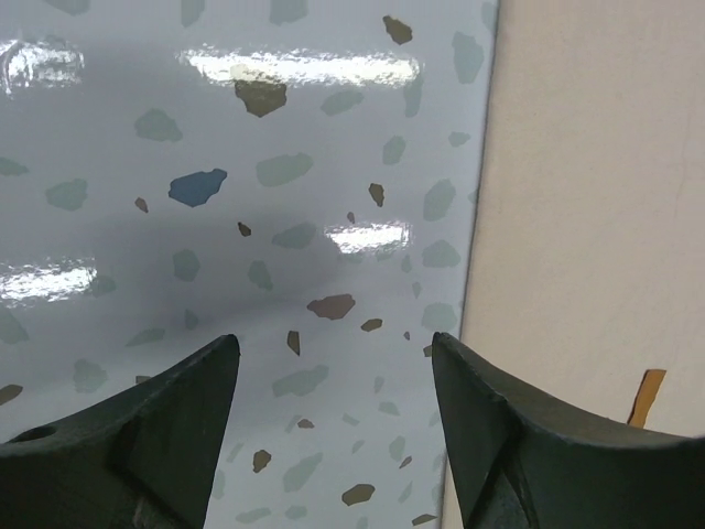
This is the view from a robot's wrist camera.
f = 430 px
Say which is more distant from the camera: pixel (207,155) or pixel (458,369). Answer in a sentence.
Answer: Checking pixel (207,155) against pixel (458,369), the farther from the camera turns out to be pixel (207,155).
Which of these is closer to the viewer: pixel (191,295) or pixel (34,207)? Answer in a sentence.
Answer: Checking pixel (191,295) against pixel (34,207), the one with less depth is pixel (34,207).
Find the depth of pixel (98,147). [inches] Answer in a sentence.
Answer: The picture puts pixel (98,147) at a depth of 5.1 inches.
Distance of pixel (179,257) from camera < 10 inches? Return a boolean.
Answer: True
